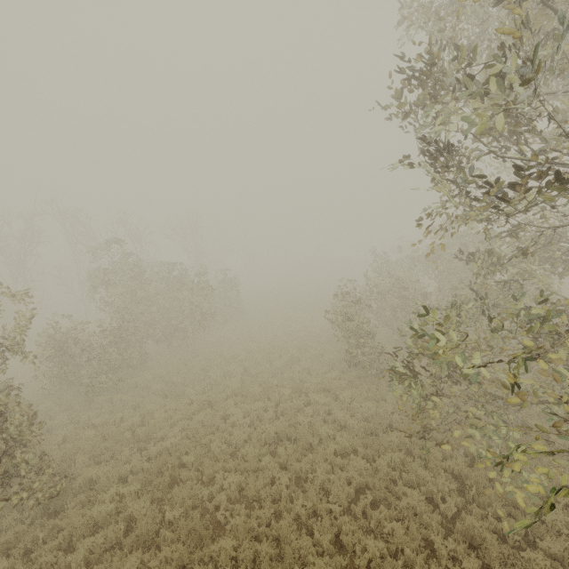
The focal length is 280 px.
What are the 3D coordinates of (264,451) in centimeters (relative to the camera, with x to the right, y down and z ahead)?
(-70, 585, 998)

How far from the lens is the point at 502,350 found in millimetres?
4352

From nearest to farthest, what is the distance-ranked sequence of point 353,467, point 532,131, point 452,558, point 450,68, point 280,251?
1. point 450,68
2. point 532,131
3. point 452,558
4. point 353,467
5. point 280,251

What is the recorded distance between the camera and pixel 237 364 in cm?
1686

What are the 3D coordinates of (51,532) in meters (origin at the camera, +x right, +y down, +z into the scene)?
(-6.45, 6.86, 7.86)

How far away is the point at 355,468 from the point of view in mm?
8672

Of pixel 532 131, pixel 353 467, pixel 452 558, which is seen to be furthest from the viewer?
pixel 353 467

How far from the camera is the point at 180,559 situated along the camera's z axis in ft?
22.3

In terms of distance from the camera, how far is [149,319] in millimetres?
17500

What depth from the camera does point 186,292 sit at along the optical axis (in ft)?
59.6

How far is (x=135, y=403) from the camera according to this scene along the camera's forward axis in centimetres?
1378

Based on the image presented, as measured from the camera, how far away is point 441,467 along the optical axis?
28.9 ft

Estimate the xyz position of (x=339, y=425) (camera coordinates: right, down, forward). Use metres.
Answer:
(2.17, 5.59, 11.29)

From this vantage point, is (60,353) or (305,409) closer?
(305,409)

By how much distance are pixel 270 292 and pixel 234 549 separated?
30.1m

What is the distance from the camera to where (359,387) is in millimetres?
13383

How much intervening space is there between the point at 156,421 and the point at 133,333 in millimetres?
6955

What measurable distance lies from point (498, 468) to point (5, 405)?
14095 millimetres

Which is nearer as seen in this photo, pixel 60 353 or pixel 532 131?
pixel 532 131

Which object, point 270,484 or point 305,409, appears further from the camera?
point 305,409

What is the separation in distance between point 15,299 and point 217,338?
13.1 meters

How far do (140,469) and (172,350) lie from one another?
10.1 meters
